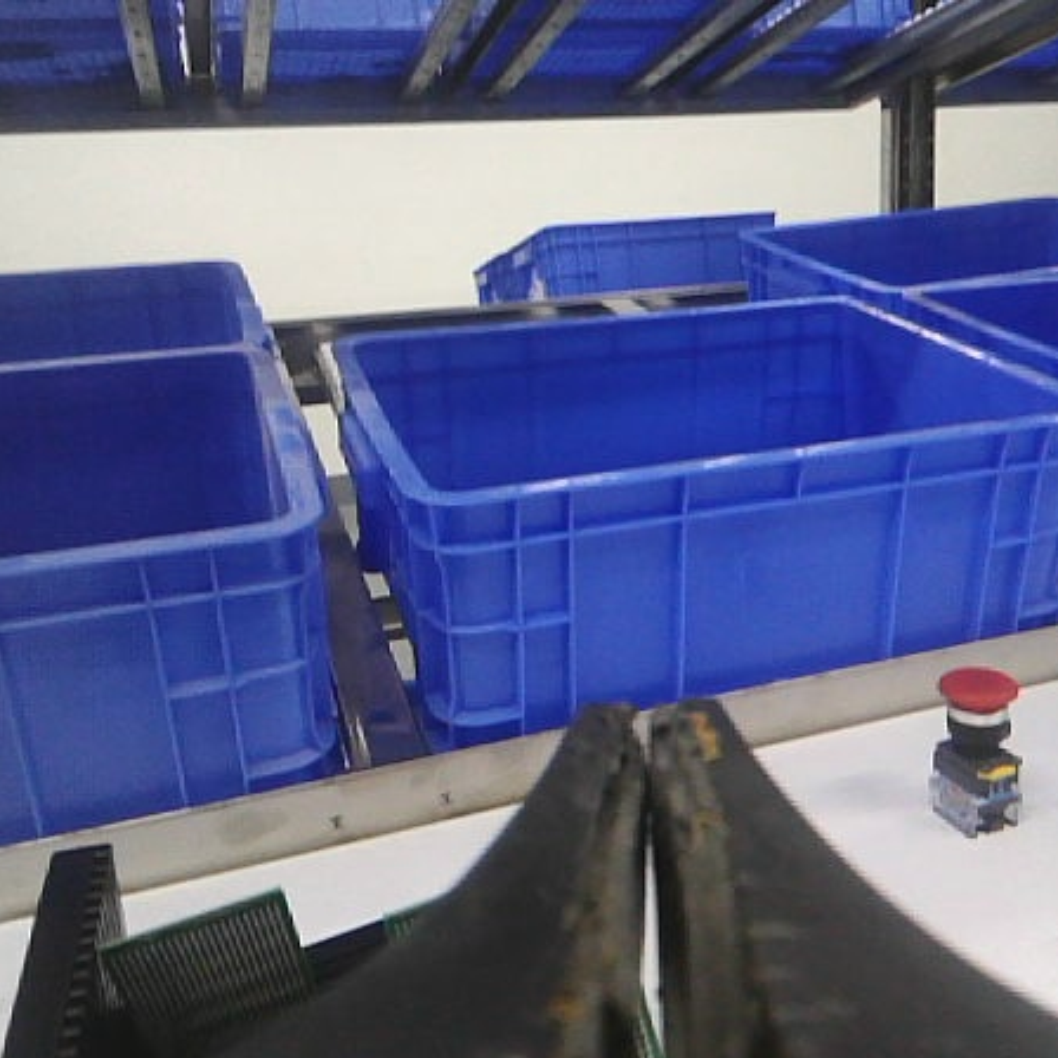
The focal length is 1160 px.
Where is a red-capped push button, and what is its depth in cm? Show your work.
Pixel: (978, 690)
Edge pixels: (941, 690), (1019, 690)
Size in pixels = 1019 - 941 = 78 px
Physical size ~ 3.8 cm
Depth = focal length * physical size / size in pixels = 1160 * 3.8 / 78 = 56.5 cm
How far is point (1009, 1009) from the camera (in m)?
0.065
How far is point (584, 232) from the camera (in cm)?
195.5
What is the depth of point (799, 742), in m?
0.685
